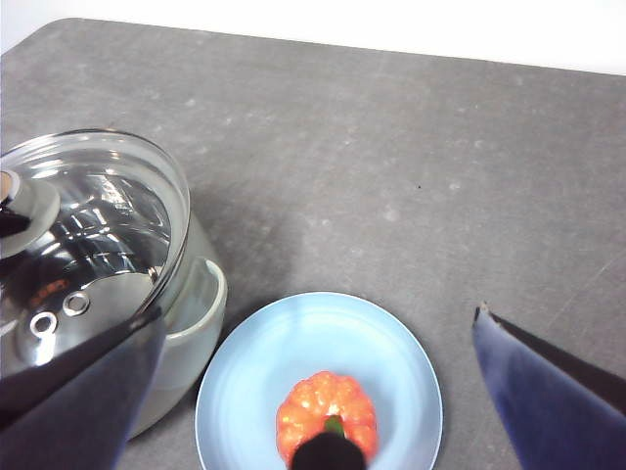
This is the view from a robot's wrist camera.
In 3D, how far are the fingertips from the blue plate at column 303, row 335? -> Around 0.291 m, I'd say.
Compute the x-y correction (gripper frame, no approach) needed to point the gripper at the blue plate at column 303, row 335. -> Move 0.016 m left and 0.167 m down.
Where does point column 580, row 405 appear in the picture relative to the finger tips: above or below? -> Point column 580, row 405 appears below the finger tips in the picture.
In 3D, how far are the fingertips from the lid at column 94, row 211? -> Around 0.368 m, I'd say.
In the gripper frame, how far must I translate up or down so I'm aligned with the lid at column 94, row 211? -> It's 0.061 m down.
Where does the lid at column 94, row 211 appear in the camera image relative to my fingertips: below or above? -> In the camera image, the lid at column 94, row 211 is above the fingertips.
